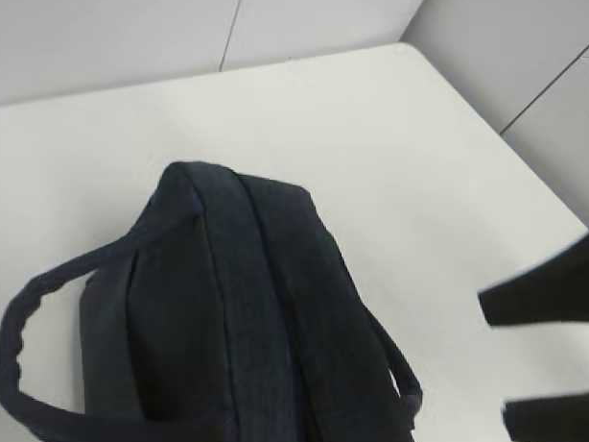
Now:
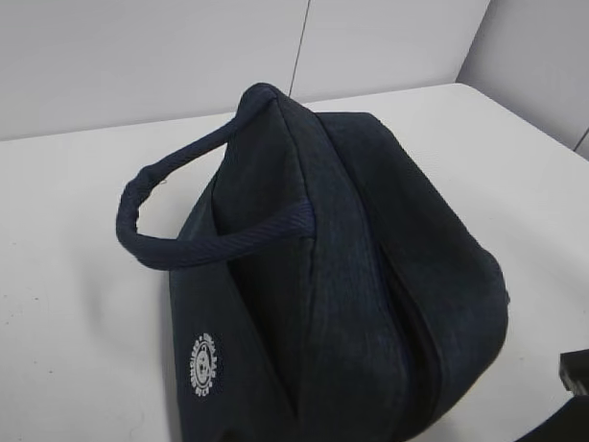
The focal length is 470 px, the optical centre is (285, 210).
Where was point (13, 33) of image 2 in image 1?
out of view
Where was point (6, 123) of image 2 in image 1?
out of view
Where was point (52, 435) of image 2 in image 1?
out of view
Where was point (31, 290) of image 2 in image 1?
out of view
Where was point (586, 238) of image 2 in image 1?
[500, 247]
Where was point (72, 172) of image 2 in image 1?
out of view
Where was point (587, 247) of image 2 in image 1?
[500, 256]
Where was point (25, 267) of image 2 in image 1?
out of view
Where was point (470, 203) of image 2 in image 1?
[404, 210]
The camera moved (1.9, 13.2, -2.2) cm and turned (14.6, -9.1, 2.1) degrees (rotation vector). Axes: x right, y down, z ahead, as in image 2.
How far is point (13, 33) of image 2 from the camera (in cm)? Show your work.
Match in image 1: out of view, so can't triangulate
Estimated depth ≈ 40.7 cm
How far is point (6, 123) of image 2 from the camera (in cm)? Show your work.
Match in image 1: out of view, so can't triangulate
Estimated depth ≈ 45.5 cm
